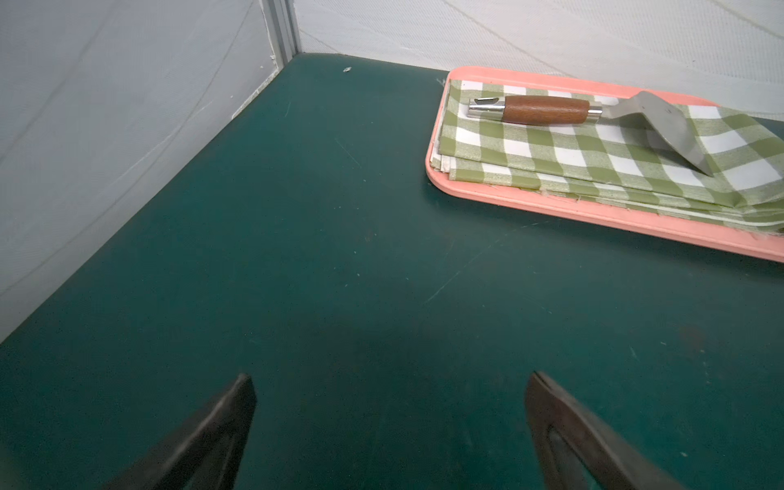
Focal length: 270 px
What about the scraper at (521, 109), within 6 inches of the jaw tips? Write 1 for yes and 0 for no.
0

What about the tray at (649, 225), within 19 inches of the jaw tips? Write 1 for yes and 0 for no.
1

